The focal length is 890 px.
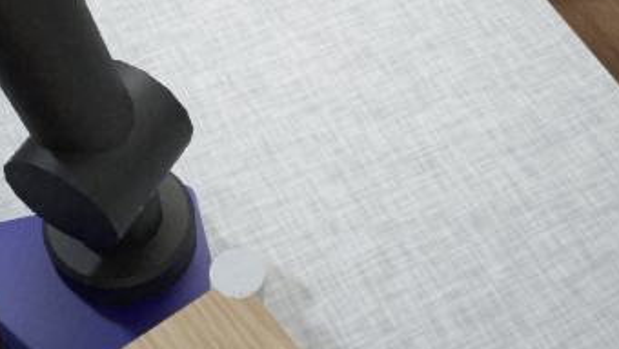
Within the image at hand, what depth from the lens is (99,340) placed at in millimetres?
564

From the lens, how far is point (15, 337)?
22.16 inches

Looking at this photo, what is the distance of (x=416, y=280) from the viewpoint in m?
0.600

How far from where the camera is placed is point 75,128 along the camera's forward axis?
45.5 centimetres

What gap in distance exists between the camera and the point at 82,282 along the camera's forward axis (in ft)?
1.810
